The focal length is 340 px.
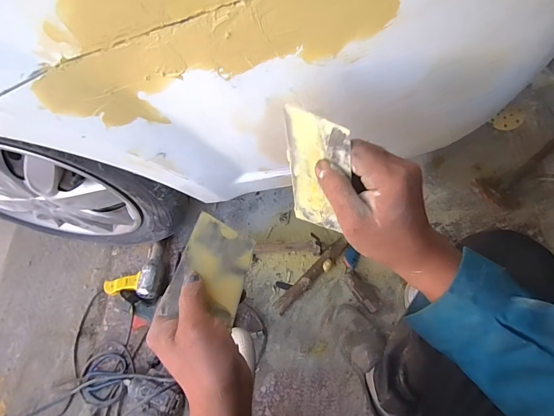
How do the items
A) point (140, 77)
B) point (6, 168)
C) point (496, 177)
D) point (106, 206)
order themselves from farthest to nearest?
point (496, 177)
point (106, 206)
point (6, 168)
point (140, 77)

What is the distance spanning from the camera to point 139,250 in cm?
96.1

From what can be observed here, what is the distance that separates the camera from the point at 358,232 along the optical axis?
0.31 meters

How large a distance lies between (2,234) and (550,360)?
133.0 cm

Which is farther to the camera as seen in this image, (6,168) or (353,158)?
(6,168)

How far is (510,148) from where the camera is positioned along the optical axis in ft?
3.52

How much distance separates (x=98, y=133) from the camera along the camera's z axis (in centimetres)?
43.5

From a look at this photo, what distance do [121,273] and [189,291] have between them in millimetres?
702

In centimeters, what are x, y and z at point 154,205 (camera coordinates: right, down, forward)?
(-24.8, -0.4, 69.4)

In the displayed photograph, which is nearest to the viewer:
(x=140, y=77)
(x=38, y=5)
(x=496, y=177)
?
(x=38, y=5)

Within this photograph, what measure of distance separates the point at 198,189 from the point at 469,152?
0.85 metres

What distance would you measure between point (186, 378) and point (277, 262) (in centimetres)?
63.3

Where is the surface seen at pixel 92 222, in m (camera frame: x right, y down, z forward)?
(-0.432, 0.035, 0.804)

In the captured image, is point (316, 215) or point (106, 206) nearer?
point (316, 215)

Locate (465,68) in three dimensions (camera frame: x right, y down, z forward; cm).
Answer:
(21.8, -16.1, 39.6)

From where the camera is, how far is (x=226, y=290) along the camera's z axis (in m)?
0.37

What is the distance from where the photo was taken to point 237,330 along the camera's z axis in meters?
0.73

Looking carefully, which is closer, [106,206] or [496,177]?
[106,206]

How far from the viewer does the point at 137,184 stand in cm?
62.1

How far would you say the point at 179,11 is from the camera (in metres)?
0.31

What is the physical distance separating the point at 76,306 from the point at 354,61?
0.92m

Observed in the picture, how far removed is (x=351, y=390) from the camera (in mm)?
801

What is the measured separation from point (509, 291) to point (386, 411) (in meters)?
0.52
